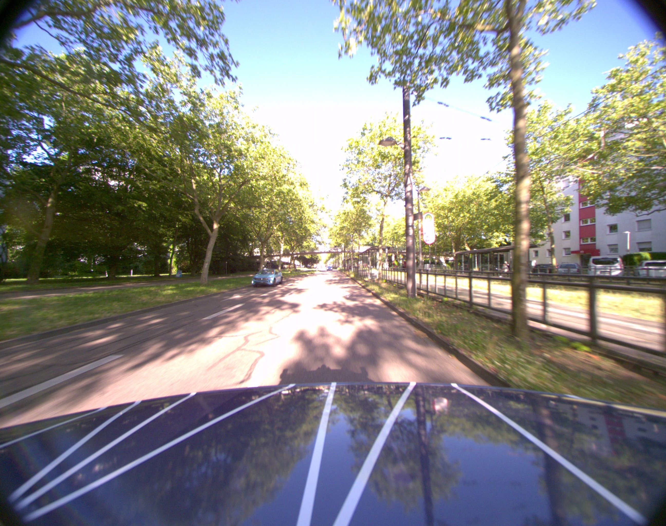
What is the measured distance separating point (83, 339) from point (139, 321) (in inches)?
73.6

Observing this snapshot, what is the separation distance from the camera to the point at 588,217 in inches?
1371

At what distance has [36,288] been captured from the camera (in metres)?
12.9

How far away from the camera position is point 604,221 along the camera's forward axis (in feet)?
108

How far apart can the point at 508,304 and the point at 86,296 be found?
15.9 m

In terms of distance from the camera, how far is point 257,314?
852 cm

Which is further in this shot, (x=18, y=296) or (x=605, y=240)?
(x=605, y=240)

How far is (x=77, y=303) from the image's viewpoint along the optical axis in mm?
9294

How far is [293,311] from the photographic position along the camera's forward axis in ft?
29.1

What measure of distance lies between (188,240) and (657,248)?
189ft

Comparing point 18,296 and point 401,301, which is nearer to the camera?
point 401,301

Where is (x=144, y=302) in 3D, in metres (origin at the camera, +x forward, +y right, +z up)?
(10.62, -8.65, -1.69)

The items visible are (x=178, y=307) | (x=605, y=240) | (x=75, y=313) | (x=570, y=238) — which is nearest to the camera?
(x=75, y=313)

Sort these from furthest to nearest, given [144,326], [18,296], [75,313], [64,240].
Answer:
[64,240] → [18,296] → [75,313] → [144,326]

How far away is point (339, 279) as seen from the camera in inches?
1049

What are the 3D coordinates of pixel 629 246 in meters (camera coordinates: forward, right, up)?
(30.24, 38.19, 2.52)

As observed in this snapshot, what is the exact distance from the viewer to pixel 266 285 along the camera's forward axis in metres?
18.8

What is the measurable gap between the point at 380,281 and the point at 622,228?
38.7 metres

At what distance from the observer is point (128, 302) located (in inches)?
405

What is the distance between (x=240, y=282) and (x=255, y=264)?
1480 inches

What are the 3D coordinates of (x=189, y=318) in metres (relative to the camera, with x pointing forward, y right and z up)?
(8.19, -5.07, -1.86)

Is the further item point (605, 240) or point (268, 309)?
point (605, 240)

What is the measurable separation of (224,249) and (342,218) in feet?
64.9
